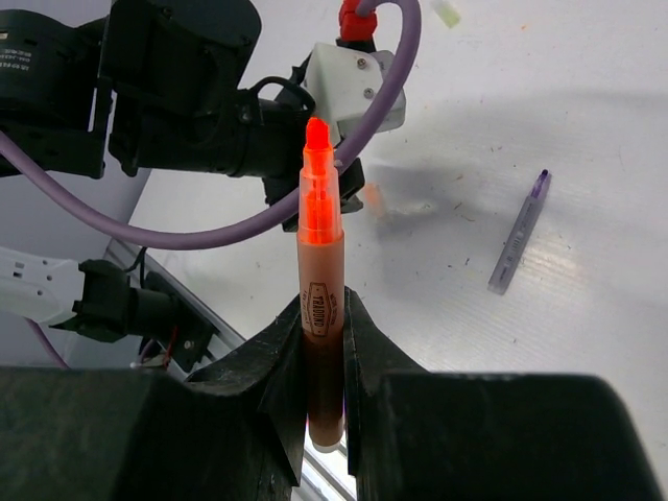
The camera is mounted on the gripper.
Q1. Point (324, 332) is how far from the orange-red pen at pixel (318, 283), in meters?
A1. Roughly 0.015 m.

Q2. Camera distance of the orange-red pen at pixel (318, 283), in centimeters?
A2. Roughly 9.5 cm.

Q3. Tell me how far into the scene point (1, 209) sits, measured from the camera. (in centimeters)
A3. Close to 64.4 cm.

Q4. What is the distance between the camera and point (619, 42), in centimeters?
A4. It's 31.6 cm away.

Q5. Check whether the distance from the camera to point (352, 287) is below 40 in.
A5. Yes.

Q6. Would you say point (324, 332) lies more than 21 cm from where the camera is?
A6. No.

